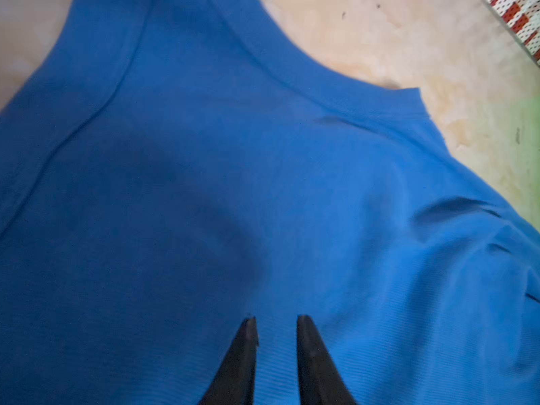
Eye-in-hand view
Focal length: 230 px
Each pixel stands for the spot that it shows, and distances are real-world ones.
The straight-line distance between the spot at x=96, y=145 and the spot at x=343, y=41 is 6.9 inches.
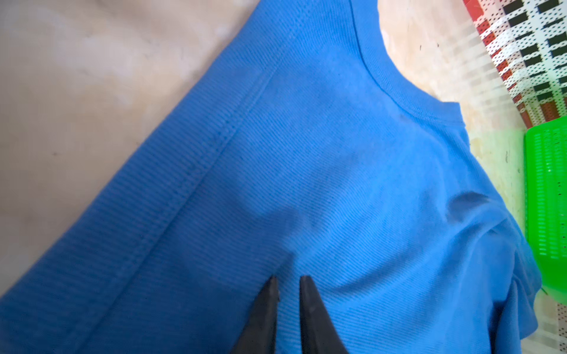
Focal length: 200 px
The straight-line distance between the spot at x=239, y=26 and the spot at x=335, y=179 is 3.6 inches.
